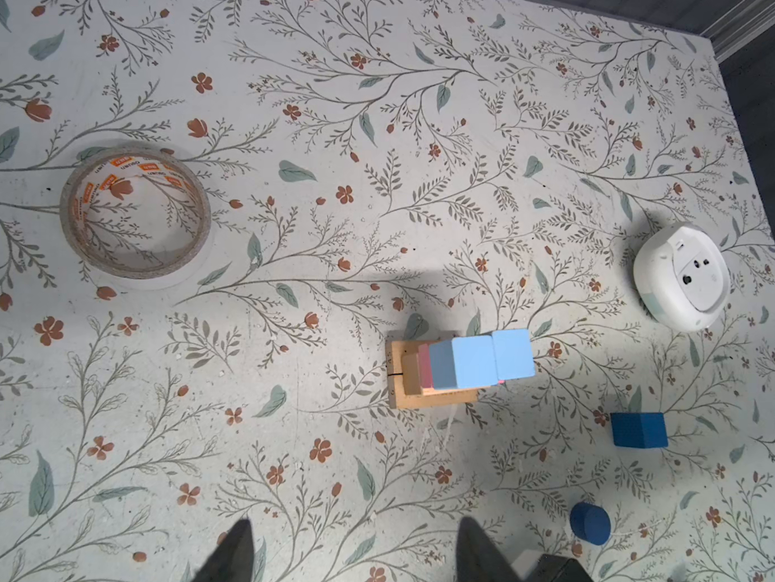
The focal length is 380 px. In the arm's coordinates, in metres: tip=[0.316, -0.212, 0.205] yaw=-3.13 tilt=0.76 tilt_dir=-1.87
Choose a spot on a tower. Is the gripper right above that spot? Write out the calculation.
Tower: at (456, 369)
Where the gripper would land: (274, 467)
Error right in the picture ≈ 0.098 m
Error up in the picture ≈ 0.058 m
Picture right, in the arm's axes = (cos(yaw), sin(yaw)) = (cos(-3.13), sin(-3.13)) = (-1.000, -0.012)
Picture up, in the arm's axes = (-sin(yaw), cos(yaw)) = (0.012, -1.000)
Move = error right × picture right + error up × picture up = 0.098 × (-1.000, -0.012) + 0.058 × (0.012, -1.000) = (-0.097, -0.059) m
Goal = tip + move = (0.316, -0.212) + (-0.097, -0.059) = (0.219, -0.271) m
Distance to move = √((-0.097)² + (-0.059)²) = 0.114 m
Lined up (within 0.02 m)? 0.114 ≥ 0.02, so no
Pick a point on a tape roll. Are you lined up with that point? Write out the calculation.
Tape roll: at (135, 215)
Where the gripper would land: (274, 467)
Error right in the picture ≈ -0.109 m
Error up in the picture ≈ 0.168 m
Picture right, in the arm's axes = (cos(yaw), sin(yaw)) = (cos(-3.13), sin(-3.13)) = (-1.000, -0.012)
Picture up, in the arm's axes = (-sin(yaw), cos(yaw)) = (0.012, -1.000)
Move = error right × picture right + error up × picture up = -0.109 × (-1.000, -0.012) + 0.168 × (0.012, -1.000) = (0.111, -0.167) m
Goal = tip + move = (0.316, -0.212) + (0.111, -0.167) = (0.427, -0.379) m
Distance to move = √(0.111² + (-0.167)²) = 0.201 m
Lined up (within 0.02 m)? 0.201 ≥ 0.02, so no
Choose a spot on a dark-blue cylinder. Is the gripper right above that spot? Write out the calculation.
Dark-blue cylinder: at (588, 523)
Where the gripper would land: (274, 467)
Error right in the picture ≈ 0.268 m
Error up in the picture ≈ -0.050 m
Picture right, in the arm's axes = (cos(yaw), sin(yaw)) = (cos(-3.13), sin(-3.13)) = (-1.000, -0.012)
Picture up, in the arm's axes = (-sin(yaw), cos(yaw)) = (0.012, -1.000)
Move = error right × picture right + error up × picture up = 0.268 × (-1.000, -0.012) + (-0.050) × (0.012, -1.000) = (-0.269, 0.047) m
Goal = tip + move = (0.316, -0.212) + (-0.269, 0.047) = (0.047, -0.165) m
Distance to move = √((-0.269)² + 0.047²) = 0.273 m
Lined up (within 0.02 m)? 0.273 ≥ 0.02, so no
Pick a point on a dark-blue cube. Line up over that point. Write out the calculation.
Dark-blue cube: at (639, 428)
Where the gripper would land: (274, 467)
Error right in the picture ≈ 0.325 m
Error up in the picture ≈ 0.024 m
Picture right, in the arm's axes = (cos(yaw), sin(yaw)) = (cos(-3.13), sin(-3.13)) = (-1.000, -0.012)
Picture up, in the arm's axes = (-sin(yaw), cos(yaw)) = (0.012, -1.000)
Move = error right × picture right + error up × picture up = 0.325 × (-1.000, -0.012) + 0.024 × (0.012, -1.000) = (-0.325, -0.028) m
Goal = tip + move = (0.316, -0.212) + (-0.325, -0.028) = (-0.009, -0.240) m
Distance to move = √((-0.325)² + (-0.028)²) = 0.326 m
Already lined up (within 0.02 m)? 0.326 ≥ 0.02, so no
